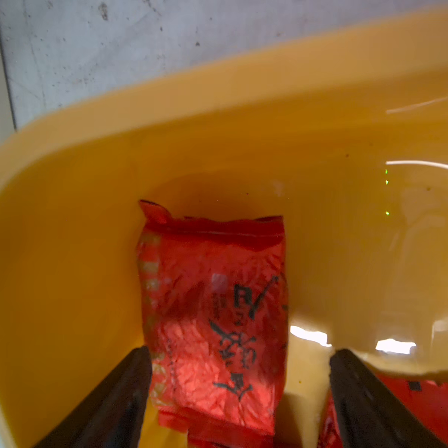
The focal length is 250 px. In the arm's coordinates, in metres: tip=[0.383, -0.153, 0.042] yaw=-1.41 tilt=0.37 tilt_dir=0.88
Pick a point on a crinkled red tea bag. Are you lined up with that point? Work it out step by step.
Crinkled red tea bag: pixel (213, 283)
Going straight down, the gripper lands at: (243, 363)
Offset right in the picture ≈ -0.009 m
Offset up in the picture ≈ 0.032 m
Picture right, in the arm's axes = (cos(yaw), sin(yaw)) = (cos(-1.41), sin(-1.41)) = (0.160, -0.987)
Picture up, in the arm's axes = (-sin(yaw), cos(yaw)) = (0.987, 0.160)
Move = offset right × picture right + offset up × picture up = -0.009 × (0.160, -0.987) + 0.032 × (0.987, 0.160) = (0.030, 0.014) m
New position = tip + move = (0.383, -0.153) + (0.030, 0.014) = (0.413, -0.139) m
Length of the move = √(0.030² + 0.014²) = 0.033 m
Lined up (within 0.02 m)? 0.033 ≥ 0.02, so no
